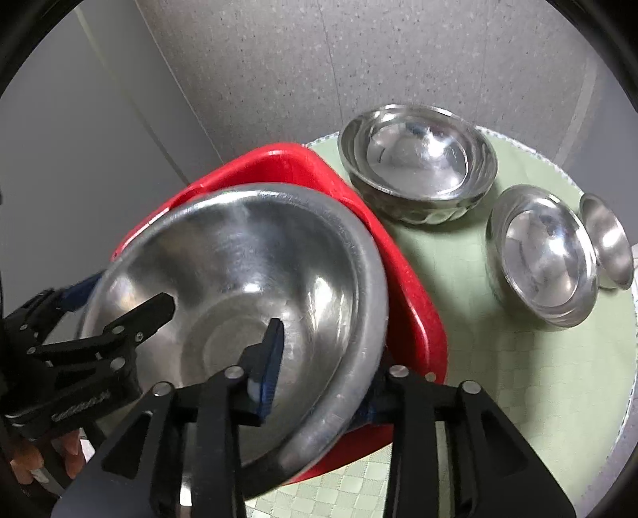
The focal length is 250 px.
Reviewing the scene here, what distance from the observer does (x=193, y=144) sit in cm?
102.2

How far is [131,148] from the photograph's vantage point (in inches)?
26.67

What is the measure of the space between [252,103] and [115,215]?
2.528 feet

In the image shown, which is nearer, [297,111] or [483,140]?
[483,140]

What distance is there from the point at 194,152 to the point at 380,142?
116.0cm

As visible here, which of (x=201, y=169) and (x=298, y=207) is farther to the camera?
(x=201, y=169)

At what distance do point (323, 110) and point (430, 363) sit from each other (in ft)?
3.643

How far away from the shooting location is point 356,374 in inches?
2.88

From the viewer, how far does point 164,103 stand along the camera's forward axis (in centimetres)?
76.5

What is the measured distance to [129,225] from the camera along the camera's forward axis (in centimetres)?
74.4

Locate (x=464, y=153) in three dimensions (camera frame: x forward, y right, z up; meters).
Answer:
(0.194, 0.149, 0.110)

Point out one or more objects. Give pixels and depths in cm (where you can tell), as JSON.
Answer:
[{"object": "smaller steel bowl", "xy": [542, 254]}, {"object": "red plastic basin", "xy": [410, 303], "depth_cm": 11.0}, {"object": "large steel bowl", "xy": [239, 286], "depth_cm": 18.6}]

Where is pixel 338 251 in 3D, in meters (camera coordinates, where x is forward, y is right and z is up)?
(0.123, 0.011, 0.006)

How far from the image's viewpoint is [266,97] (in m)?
0.900

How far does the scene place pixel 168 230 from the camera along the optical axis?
0.160 meters

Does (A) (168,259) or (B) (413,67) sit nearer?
(A) (168,259)

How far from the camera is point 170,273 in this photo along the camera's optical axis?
16.9 cm

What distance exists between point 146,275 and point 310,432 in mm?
168
